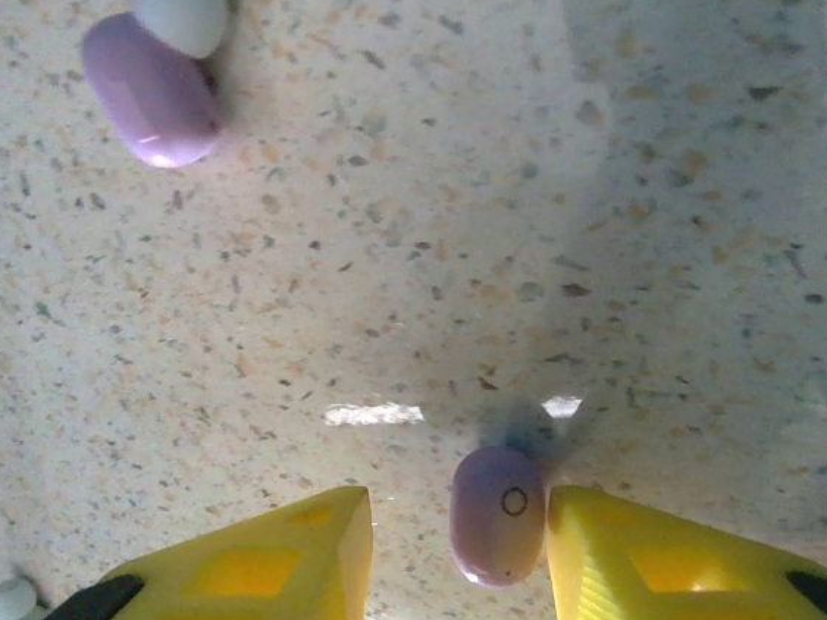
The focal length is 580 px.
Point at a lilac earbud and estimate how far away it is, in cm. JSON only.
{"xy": [498, 516], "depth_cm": 9.0}
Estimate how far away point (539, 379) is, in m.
0.09
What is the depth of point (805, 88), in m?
0.07
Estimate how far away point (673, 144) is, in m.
0.07
